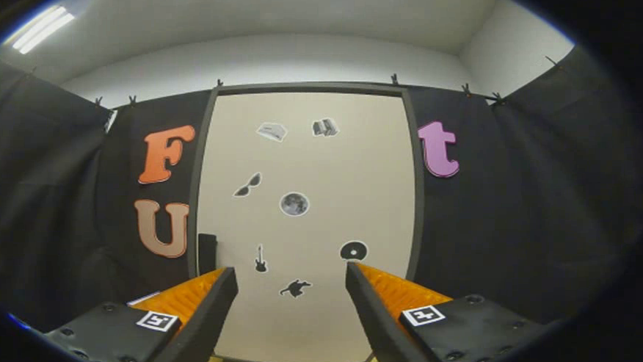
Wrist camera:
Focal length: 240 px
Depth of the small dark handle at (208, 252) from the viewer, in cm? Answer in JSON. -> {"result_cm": 33.6}
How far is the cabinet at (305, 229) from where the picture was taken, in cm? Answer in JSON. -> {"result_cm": 37.1}
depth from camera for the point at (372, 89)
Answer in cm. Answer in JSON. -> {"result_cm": 46.4}
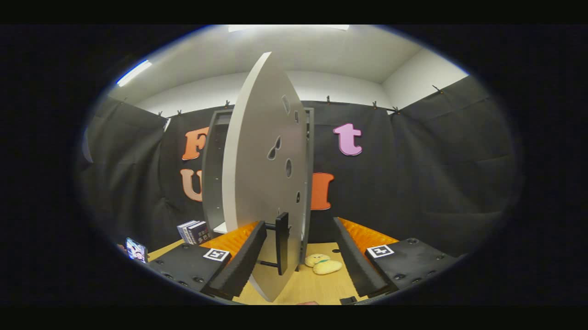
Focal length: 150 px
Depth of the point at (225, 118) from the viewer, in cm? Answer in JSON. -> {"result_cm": 55.7}
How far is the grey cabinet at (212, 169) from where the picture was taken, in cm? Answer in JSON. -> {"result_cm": 55.0}
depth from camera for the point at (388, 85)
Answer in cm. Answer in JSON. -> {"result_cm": 166.1}
